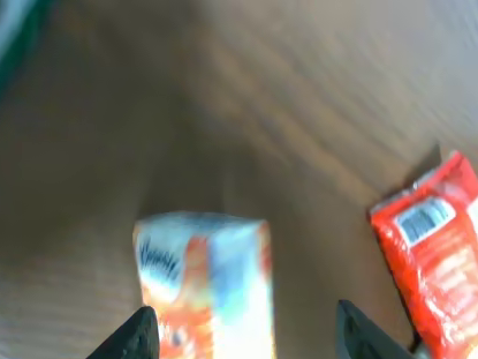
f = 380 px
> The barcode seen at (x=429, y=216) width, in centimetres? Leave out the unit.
2.1
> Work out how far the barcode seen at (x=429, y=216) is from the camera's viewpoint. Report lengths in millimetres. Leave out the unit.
255
